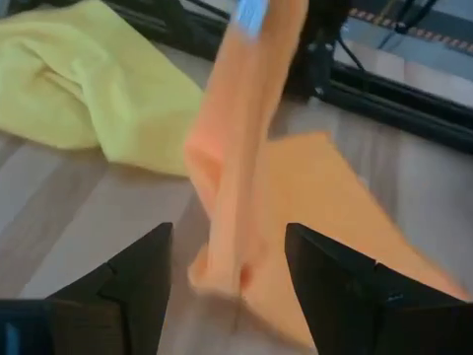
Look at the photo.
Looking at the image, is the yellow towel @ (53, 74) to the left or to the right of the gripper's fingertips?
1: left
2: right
1: left
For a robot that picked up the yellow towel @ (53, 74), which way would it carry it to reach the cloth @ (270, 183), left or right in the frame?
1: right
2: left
1: right
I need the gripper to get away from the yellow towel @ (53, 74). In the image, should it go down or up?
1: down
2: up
1: down
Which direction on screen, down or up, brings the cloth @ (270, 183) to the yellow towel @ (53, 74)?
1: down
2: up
2: up
